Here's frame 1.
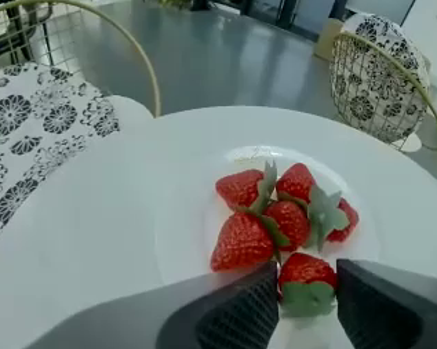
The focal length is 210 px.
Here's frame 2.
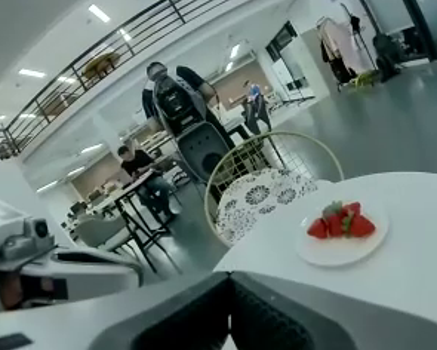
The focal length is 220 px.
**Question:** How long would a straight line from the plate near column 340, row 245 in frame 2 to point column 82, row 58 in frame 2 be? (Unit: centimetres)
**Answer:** 581.0 centimeters

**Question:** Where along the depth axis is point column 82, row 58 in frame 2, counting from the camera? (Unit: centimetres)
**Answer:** 429.6 centimeters

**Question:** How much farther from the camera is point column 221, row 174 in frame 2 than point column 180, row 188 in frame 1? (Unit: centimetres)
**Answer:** 85.9 centimeters

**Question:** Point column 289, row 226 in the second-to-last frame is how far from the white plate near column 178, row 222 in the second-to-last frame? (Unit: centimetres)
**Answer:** 7.0 centimeters

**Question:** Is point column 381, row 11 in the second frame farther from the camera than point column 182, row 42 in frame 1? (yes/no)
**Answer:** yes

